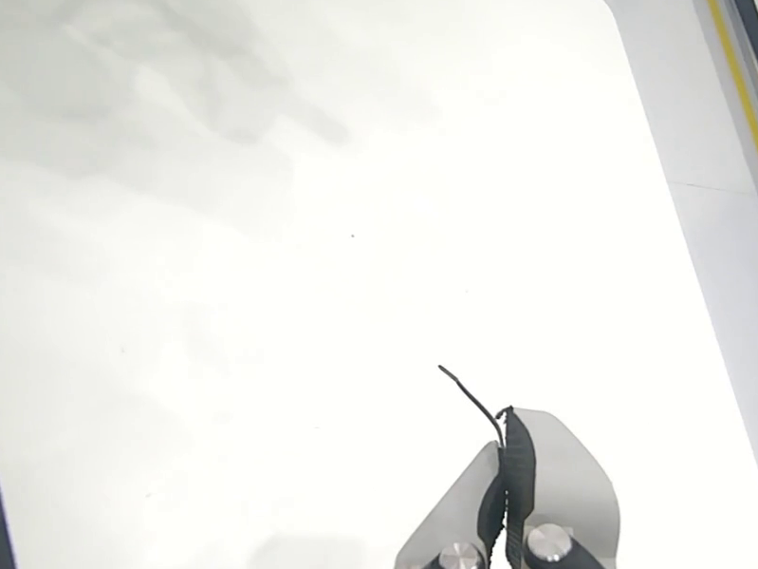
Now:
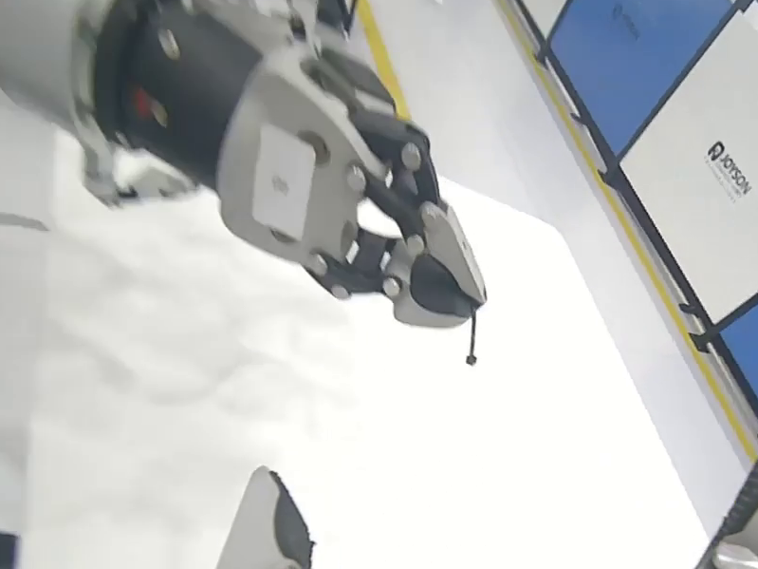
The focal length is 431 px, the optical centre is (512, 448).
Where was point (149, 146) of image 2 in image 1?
out of view
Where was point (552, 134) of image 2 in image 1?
out of view
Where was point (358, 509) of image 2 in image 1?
[351, 396]
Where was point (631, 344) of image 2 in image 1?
[694, 177]
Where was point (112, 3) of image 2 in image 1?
out of view
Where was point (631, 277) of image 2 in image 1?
[705, 80]
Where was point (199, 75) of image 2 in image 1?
out of view
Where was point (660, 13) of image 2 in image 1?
out of view
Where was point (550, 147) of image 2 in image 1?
out of view
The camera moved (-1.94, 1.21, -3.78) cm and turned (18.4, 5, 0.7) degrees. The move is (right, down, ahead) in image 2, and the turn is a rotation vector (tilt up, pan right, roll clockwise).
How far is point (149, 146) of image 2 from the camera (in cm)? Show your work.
Match in image 1: out of view, so can't triangulate
Depth ~ 15.4 cm
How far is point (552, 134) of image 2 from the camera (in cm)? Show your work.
Match in image 1: out of view, so can't triangulate
Depth ~ 276.5 cm
